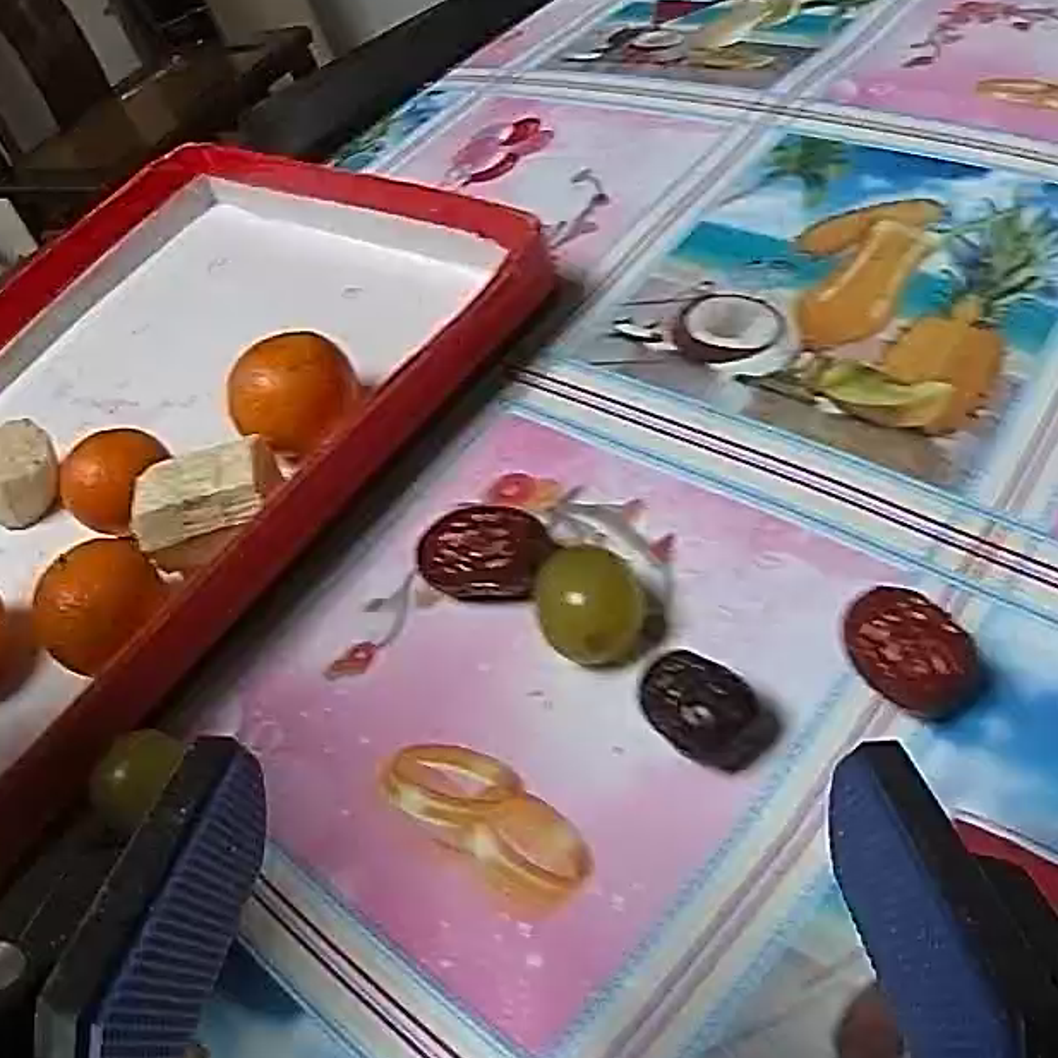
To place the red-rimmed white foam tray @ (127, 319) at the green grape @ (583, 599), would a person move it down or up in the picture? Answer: Down.
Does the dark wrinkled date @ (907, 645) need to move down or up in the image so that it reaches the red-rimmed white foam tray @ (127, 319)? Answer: Up.
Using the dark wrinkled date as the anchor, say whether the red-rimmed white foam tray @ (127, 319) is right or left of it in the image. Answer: Left.
